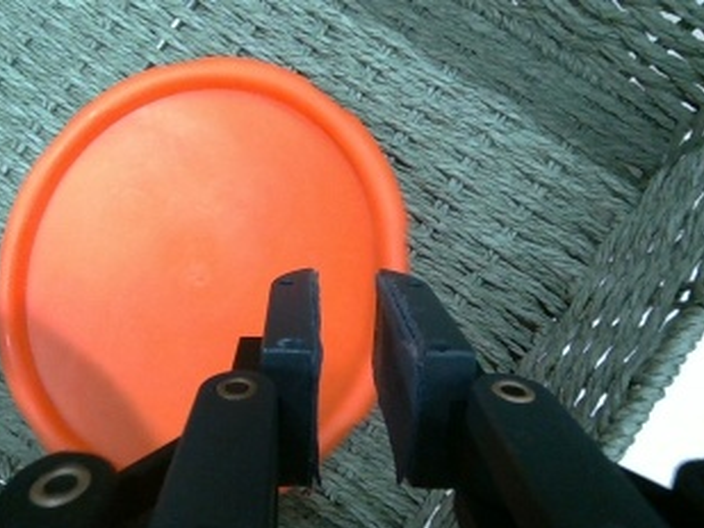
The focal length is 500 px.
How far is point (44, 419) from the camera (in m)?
0.169
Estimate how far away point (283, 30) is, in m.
0.199
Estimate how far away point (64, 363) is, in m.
0.174
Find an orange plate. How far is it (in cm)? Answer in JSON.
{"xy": [210, 185], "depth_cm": 17.8}
